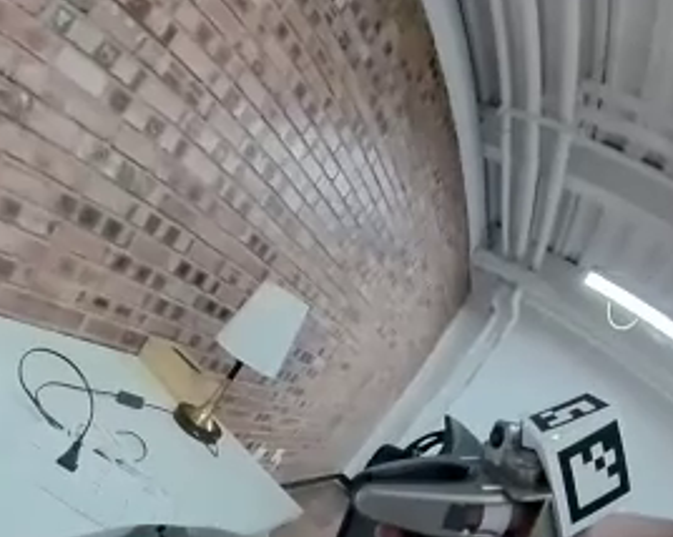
(1) how far away is the spot at pixel <327, 181> from the camera in this shot
(in m) Reply in plain English.
Solution: 1.38 metres or so.
(2) So how far away from us is the spot at pixel <232, 350> in this picture? (in m) Reply in plain English.
Solution: Approximately 0.76 metres.
(3) How far does the camera sit from the spot at pixel <315, 247>? (in m) Reply in plain English.
Solution: About 1.48 metres from the camera.
(4) Depth estimate for the spot at pixel <445, 277>, please. (in m) Reply in plain English.
Solution: Around 3.19 metres.
(5) what depth is the spot at pixel <254, 282> at
(in m) Reply in plain English.
Solution: Estimated at 1.27 metres.
(6) Find the depth of the spot at pixel <21, 111>. (in m) Reply in plain English.
Solution: 0.51 metres.
